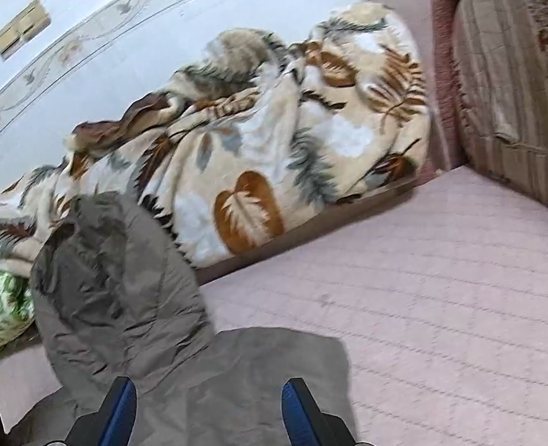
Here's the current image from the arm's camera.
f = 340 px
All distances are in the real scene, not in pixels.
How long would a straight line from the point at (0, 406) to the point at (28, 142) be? 64.5 centimeters
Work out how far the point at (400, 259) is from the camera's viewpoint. 40.6 centimeters
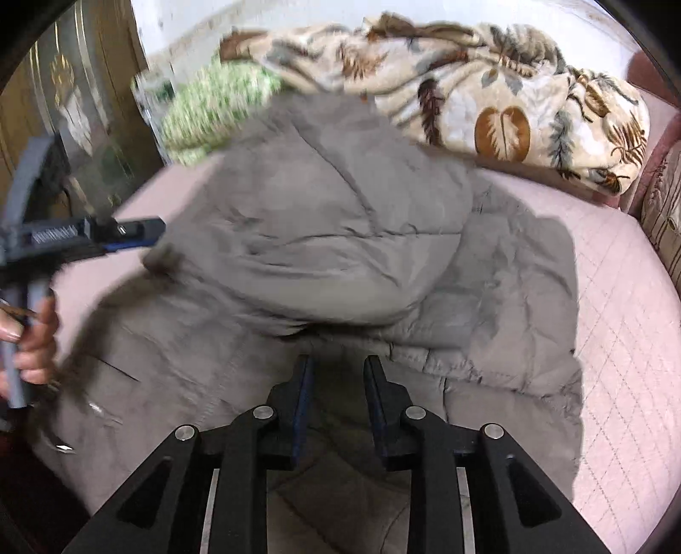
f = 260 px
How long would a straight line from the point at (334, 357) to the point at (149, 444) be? 15.5 centimeters
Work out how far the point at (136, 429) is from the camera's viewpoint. 13.8 centimeters
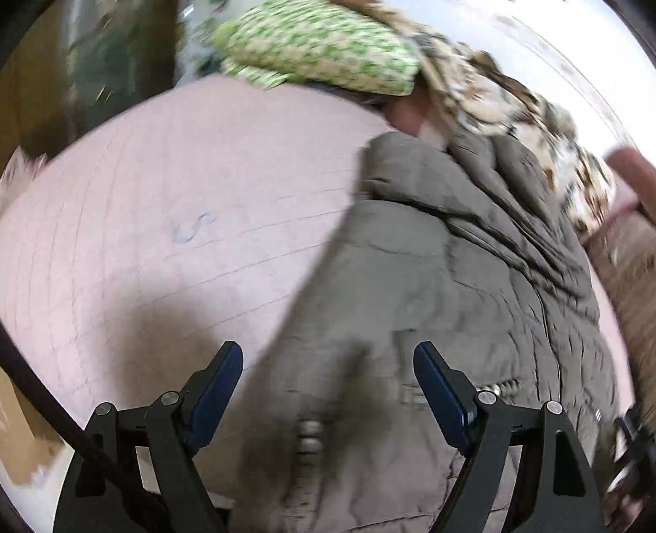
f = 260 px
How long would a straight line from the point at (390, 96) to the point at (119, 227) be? 67.4 centimeters
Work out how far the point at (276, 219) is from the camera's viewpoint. 23.0 centimeters
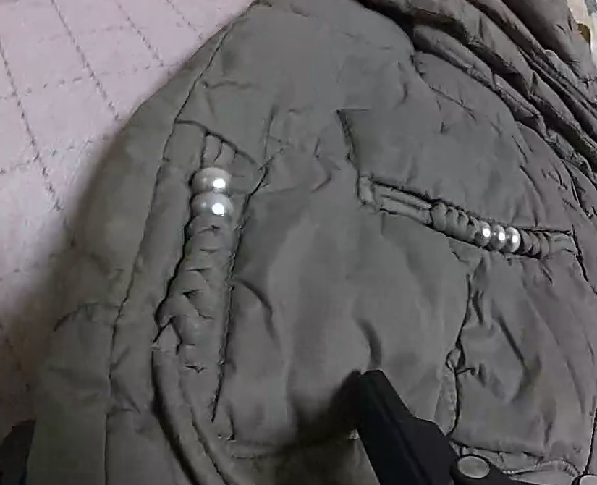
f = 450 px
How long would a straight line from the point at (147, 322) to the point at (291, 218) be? 5.4 centimeters
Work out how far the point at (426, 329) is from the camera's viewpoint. 13.4 centimeters
